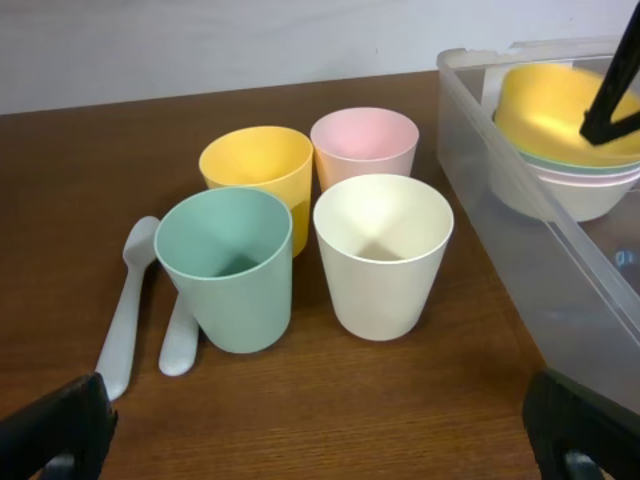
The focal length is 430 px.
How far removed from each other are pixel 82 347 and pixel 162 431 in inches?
3.58

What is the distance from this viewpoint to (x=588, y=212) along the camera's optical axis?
1.046 feet

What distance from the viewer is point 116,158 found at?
47.2cm

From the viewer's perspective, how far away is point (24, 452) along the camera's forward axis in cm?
6.8

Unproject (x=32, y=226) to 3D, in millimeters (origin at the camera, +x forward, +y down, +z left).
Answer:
(389, -13, 259)

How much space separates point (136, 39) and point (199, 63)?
78mm

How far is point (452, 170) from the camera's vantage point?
0.381 metres

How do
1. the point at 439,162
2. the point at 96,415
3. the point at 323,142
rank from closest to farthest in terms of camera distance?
the point at 96,415 → the point at 323,142 → the point at 439,162

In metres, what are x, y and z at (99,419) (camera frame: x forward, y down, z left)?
(0.091, 0.038, 0.046)

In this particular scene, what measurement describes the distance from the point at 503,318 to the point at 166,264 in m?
0.213

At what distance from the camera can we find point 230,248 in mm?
289

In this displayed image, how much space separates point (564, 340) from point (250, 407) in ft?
0.582

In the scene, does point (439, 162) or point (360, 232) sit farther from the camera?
point (439, 162)

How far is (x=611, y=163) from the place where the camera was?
0.294m

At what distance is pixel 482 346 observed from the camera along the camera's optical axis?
0.882 feet

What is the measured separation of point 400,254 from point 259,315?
10.3 centimetres

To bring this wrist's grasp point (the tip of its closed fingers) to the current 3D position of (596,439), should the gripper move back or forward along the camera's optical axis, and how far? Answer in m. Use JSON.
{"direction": "back", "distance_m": 0.024}

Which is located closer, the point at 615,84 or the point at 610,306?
the point at 610,306

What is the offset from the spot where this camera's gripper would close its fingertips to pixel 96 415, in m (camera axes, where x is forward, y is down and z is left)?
(-0.006, 0.002, 0.046)

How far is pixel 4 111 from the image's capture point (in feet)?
1.890

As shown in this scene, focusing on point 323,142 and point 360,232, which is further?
point 323,142

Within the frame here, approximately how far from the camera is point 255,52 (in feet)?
1.842

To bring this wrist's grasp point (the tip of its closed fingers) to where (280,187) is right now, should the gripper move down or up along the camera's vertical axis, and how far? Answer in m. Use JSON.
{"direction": "up", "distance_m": 0.067}

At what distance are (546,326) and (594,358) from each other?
0.145 ft

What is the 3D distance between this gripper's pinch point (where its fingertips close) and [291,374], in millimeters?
175

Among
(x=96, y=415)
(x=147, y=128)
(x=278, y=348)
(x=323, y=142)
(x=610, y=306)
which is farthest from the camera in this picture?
(x=147, y=128)

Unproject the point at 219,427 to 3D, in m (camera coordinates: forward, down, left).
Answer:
(0.240, 0.104, 0.056)
